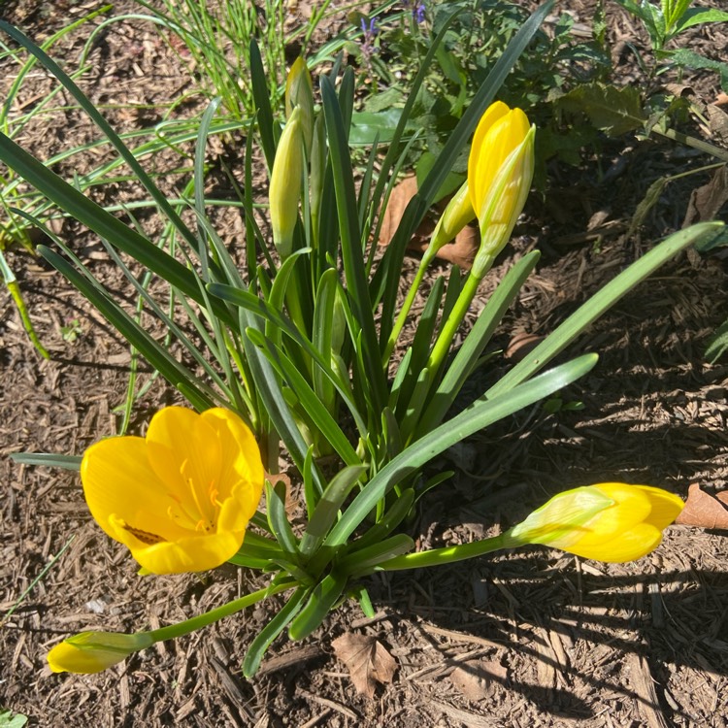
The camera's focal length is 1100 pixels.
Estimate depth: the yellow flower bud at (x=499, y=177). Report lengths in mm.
Approximately 308 millimeters
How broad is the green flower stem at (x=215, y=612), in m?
Approximately 0.004 meters
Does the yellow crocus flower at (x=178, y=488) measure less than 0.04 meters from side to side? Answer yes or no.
No
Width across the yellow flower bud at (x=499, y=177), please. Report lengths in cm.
Approximately 1.8 centimeters
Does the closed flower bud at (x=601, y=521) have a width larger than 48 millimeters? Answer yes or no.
No
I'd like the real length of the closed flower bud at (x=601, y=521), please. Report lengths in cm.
Approximately 4.8 centimeters
